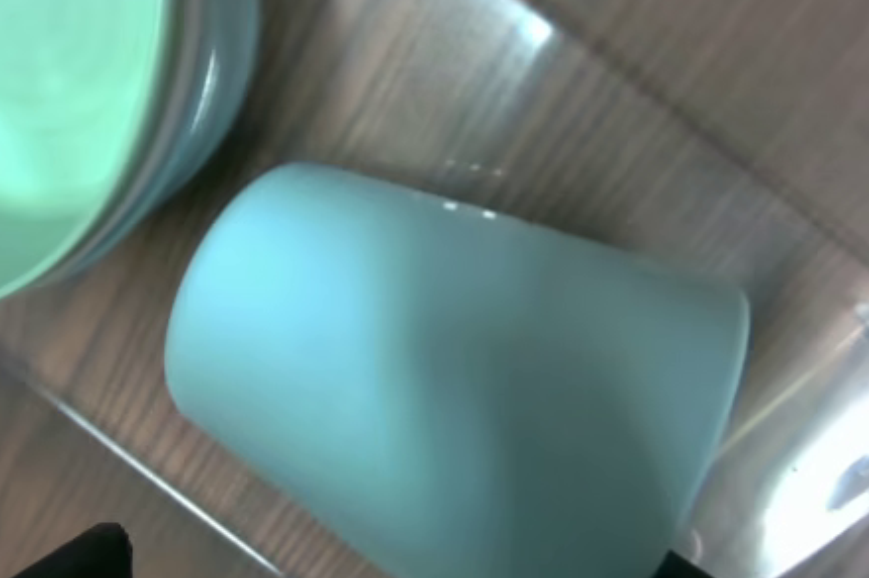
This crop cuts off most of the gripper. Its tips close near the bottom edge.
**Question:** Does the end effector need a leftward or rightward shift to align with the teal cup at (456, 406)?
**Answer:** right

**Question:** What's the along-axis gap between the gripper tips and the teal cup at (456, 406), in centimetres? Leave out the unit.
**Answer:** 0.9

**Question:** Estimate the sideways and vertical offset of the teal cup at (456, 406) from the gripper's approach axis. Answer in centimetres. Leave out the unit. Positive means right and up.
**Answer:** (1.3, 2.1)

